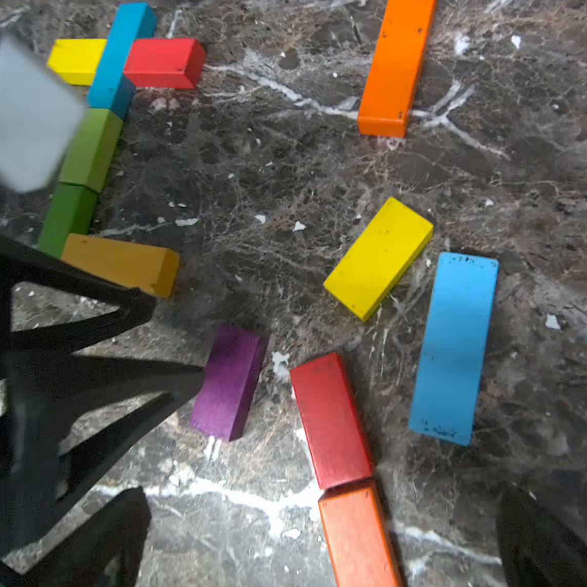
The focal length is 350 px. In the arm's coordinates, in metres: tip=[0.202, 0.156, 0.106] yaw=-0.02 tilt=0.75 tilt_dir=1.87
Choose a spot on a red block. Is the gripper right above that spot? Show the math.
Red block: at (328, 418)
Spot straight below the gripper: (364, 458)
Gap right in the image ≈ -0.018 m
Gap up in the image ≈ 0.018 m
Image right, in the arm's axes = (cos(yaw), sin(yaw)) = (cos(-0.02), sin(-0.02)) = (1.000, -0.020)
Image up, in the arm's axes = (-sin(yaw), cos(yaw)) = (0.020, 1.000)
Move = gap right × image right + gap up × image up = -0.018 × (1.000, -0.020) + 0.018 × (0.020, 1.000) = (-0.018, 0.018) m
Target = tip + move = (0.202, 0.156) + (-0.018, 0.018) = (0.184, 0.174) m
Distance to move = √((-0.018)² + 0.018²) = 0.025 m
Lined up (within 0.02 m)? 0.025 ≥ 0.02, so no
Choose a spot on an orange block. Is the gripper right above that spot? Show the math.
Orange block: at (361, 547)
Spot straight below the gripper: (364, 458)
Gap right in the image ≈ -0.002 m
Gap up in the image ≈ -0.038 m
Image right, in the arm's axes = (cos(yaw), sin(yaw)) = (cos(-0.02), sin(-0.02)) = (1.000, -0.020)
Image up, in the arm's axes = (-sin(yaw), cos(yaw)) = (0.020, 1.000)
Move = gap right × image right + gap up × image up = -0.002 × (1.000, -0.020) + (-0.038) × (0.020, 1.000) = (-0.003, -0.038) m
Target = tip + move = (0.202, 0.156) + (-0.003, -0.038) = (0.199, 0.118) m
Distance to move = √((-0.003)² + (-0.038)²) = 0.038 m
Lined up (within 0.02 m)? 0.038 ≥ 0.02, so no
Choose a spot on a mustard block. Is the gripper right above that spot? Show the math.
Mustard block: at (123, 262)
Spot straight below the gripper: (364, 458)
Gap right in the image ≈ -0.161 m
Gap up in the image ≈ 0.109 m
Image right, in the arm's axes = (cos(yaw), sin(yaw)) = (cos(-0.02), sin(-0.02)) = (1.000, -0.020)
Image up, in the arm's axes = (-sin(yaw), cos(yaw)) = (0.020, 1.000)
Move = gap right × image right + gap up × image up = -0.161 × (1.000, -0.020) + 0.109 × (0.020, 1.000) = (-0.159, 0.112) m
Target = tip + move = (0.202, 0.156) + (-0.159, 0.112) = (0.043, 0.268) m
Distance to move = √((-0.159)² + 0.112²) = 0.194 m
Lined up (within 0.02 m)? 0.194 ≥ 0.02, so no
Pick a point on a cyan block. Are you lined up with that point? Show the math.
Cyan block: at (452, 347)
Spot straight below the gripper: (364, 458)
Gap right in the image ≈ 0.046 m
Gap up in the image ≈ 0.050 m
Image right, in the arm's axes = (cos(yaw), sin(yaw)) = (cos(-0.02), sin(-0.02)) = (1.000, -0.020)
Image up, in the arm's axes = (-sin(yaw), cos(yaw)) = (0.020, 1.000)
Move = gap right × image right + gap up × image up = 0.046 × (1.000, -0.020) + 0.050 × (0.020, 1.000) = (0.047, 0.049) m
Target = tip + move = (0.202, 0.156) + (0.047, 0.049) = (0.249, 0.205) m
Distance to move = √(0.047² + 0.049²) = 0.068 m
Lined up (within 0.02 m)? 0.068 ≥ 0.02, so no
